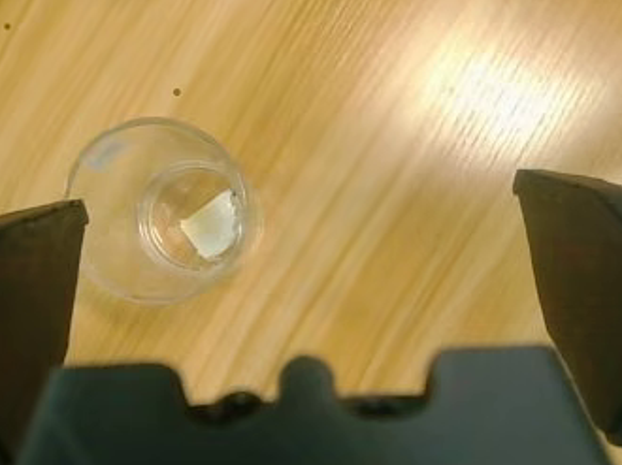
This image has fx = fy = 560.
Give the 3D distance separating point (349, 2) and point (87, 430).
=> 28.2 centimeters
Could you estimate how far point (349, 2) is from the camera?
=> 29.3 centimeters
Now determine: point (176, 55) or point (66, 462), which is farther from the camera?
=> point (176, 55)
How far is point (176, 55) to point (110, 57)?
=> 3.5 centimeters
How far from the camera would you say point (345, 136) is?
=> 29.2 centimeters
